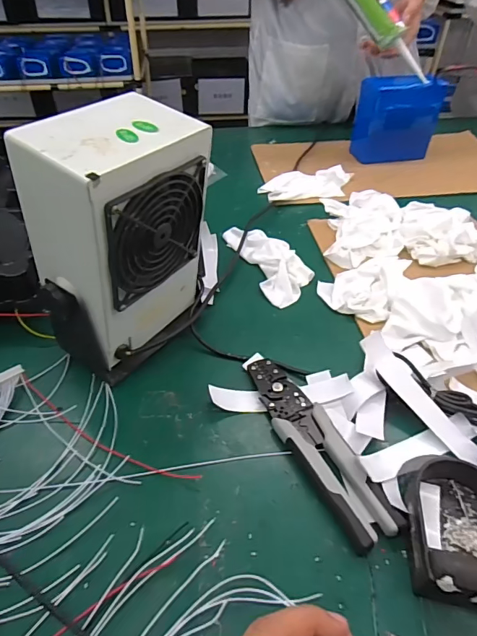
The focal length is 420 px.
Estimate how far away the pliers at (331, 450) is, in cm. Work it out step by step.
Opposite edges: (255, 359), (377, 540)
Physical span across the view ≈ 20.4 cm
Apparent span = sqrt((377 - 255)^2 + (540 - 359)^2) = 218 px
Distance = focal length * physical span / apparent span = 420 * 20.4 / 218 = 39.3 cm
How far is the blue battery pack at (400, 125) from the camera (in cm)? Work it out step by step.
Opposite edges: (350, 152), (450, 86)
Physical span across the view ≈ 24.1 cm
Apparent span = sqrt((450 - 350)^2 + (152 - 86)^2) = 120 px
Distance = focal length * physical span / apparent span = 420 * 24.1 / 120 = 84.3 cm
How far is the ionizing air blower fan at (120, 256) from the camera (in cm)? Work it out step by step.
Opposite edges: (112, 97), (110, 384)
Physical span across the view ≈ 28.7 cm
Apparent span = sqrt((112 - 110)^2 + (384 - 97)^2) = 287 px
Distance = focal length * physical span / apparent span = 420 * 28.7 / 287 = 42.0 cm
